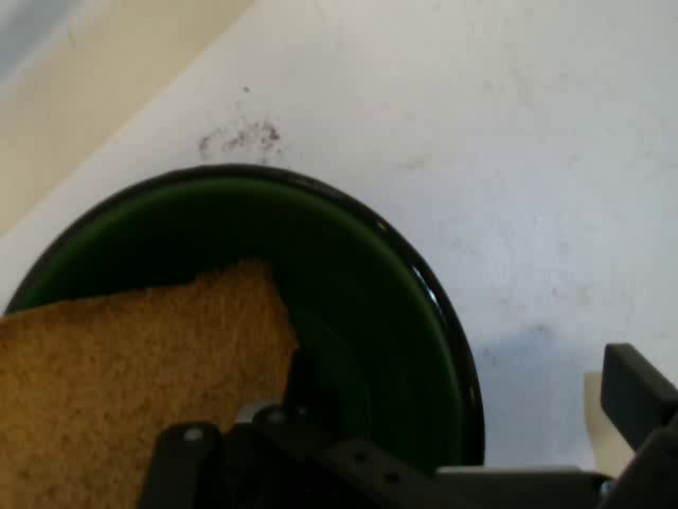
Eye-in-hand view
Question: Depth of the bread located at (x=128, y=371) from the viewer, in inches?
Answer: 7.9 inches or so.

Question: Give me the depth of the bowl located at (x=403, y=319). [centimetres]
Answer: Roughly 20.2 centimetres from the viewpoint.

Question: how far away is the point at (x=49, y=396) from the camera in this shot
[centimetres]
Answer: I'd say 19.6 centimetres.

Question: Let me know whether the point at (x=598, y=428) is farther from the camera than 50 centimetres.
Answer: no

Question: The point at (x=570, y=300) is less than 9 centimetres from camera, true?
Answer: no

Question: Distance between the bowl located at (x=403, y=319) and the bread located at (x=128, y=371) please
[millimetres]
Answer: ~87 millimetres

